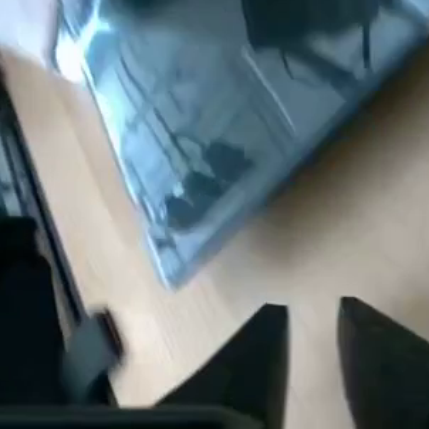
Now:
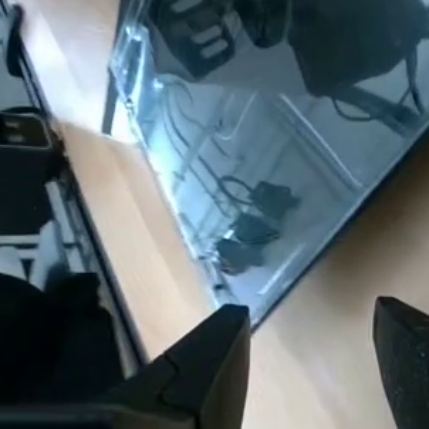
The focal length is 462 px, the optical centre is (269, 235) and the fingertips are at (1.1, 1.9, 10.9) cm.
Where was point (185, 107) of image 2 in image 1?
[139, 51]
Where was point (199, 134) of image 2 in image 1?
[155, 84]
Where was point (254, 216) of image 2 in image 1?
[206, 176]
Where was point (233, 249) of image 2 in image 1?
[182, 208]
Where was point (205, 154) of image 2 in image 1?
[160, 106]
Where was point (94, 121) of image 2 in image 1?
[39, 53]
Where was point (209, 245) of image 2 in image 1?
[157, 200]
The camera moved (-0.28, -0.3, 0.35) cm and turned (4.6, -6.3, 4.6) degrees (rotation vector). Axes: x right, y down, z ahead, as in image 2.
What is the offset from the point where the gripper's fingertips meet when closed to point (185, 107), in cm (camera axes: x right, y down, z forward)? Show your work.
Same point in image 1: (139, 51)
Lens distortion: small
Without the rotation = (139, 51) rotated by (-4.6, 6.3, -4.6) degrees = (183, 105)
Parallax in x = 183 − 185 = -2 px, too small to triangulate
Estimated depth ≈ 16.0 cm
Right of the camera = (x − centre x) × depth / focal length = (185 − 269) × 16.0 / 462 = -2.9 cm
Down from the camera = (y − centre y) × depth / focal length = (107 − 235) × 16.0 / 462 = -4.4 cm
Offset = (right, down, depth) − fingertips = (-2.9, -4.4, 16.0) − (1.1, 1.9, 10.9) = (-4.0, -6.3, 5.1) cm
Would the fingertips close on that exact spot? no
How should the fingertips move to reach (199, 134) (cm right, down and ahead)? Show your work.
Same point in image 1: (155, 84)
Lens distortion: small
Without the rotation = (155, 84) rotated by (-4.6, 6.3, -4.6) degrees = (200, 134)
Parallax in x = 200 − 199 = 1 px, too small to triangulate
Estimated depth ≈ 15.4 cm
Right of the camera = (x − centre x) × depth / focal length = (199 − 269) × 15.4 / 462 = -2.3 cm
Down from the camera = (y − centre y) × depth / focal length = (134 − 235) × 15.4 / 462 = -3.4 cm
Offset = (right, down, depth) − fingertips = (-2.3, -3.4, 15.4) − (1.1, 1.9, 10.9) = (-3.4, -5.3, 4.5) cm
Would the fingertips close on that exact spot? no
